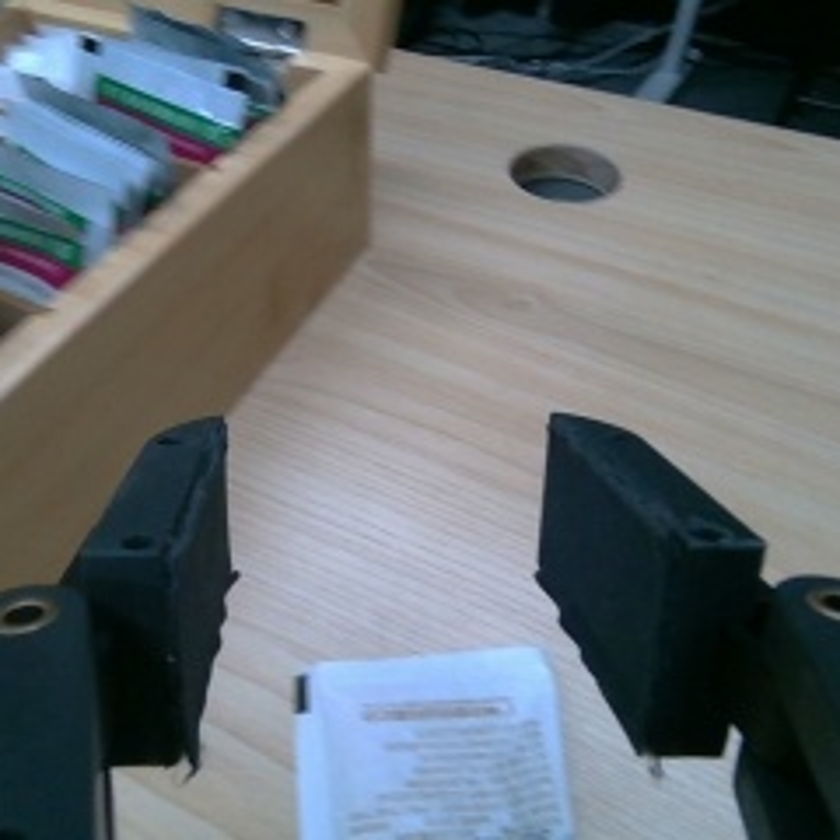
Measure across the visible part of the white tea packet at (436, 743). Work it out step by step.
Actual size: about 6.3 cm
Opposite edges: (295, 743), (561, 743)
Size in the image = 561 - 295 = 266 px
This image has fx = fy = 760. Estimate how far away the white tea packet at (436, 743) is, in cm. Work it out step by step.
Depth = focal length * actual size / size in the image = 760 * 6.3 / 266 = 18.0 cm
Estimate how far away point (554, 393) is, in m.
0.256
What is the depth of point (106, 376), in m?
0.189
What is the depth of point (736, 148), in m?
0.355
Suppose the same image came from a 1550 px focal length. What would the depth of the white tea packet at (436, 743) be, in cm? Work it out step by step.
Depth = focal length * actual size / size in the image = 1550 * 6.3 / 266 = 36.7 cm
